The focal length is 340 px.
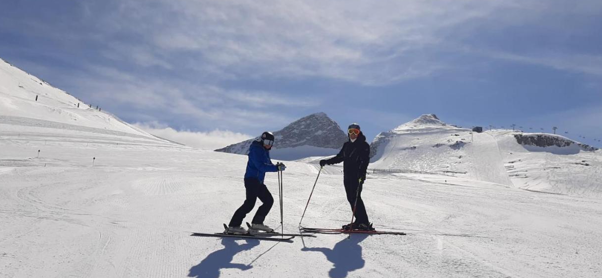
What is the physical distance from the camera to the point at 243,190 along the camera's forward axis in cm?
1223

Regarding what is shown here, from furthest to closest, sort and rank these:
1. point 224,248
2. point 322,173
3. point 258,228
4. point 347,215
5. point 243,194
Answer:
point 322,173 → point 243,194 → point 347,215 → point 258,228 → point 224,248

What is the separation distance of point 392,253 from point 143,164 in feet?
75.6

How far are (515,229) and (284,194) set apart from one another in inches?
274

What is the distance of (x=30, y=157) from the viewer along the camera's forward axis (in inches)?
912

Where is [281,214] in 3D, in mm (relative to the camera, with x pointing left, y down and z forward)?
(369, 1422, 6448)

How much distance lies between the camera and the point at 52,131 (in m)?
41.5

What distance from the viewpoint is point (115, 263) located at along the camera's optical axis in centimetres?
421

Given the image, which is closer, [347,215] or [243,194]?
[347,215]

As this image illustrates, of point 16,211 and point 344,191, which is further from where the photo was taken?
point 344,191

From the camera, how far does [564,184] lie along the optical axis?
50993mm

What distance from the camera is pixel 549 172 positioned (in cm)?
6011

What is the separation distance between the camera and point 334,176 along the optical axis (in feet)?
68.5

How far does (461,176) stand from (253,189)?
64228 mm

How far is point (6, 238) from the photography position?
4.99 meters

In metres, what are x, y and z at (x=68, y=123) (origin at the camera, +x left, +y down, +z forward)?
(35.07, -2.26, 51.51)

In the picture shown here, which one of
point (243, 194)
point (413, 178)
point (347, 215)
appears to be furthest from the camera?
point (413, 178)

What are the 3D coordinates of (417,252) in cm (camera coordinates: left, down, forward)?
(-171, 167, 507)

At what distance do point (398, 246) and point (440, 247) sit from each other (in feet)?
2.08

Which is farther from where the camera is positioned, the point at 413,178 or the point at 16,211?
the point at 413,178

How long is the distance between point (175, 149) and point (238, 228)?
127ft

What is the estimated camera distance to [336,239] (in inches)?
237

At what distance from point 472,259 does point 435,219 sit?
10.9 ft
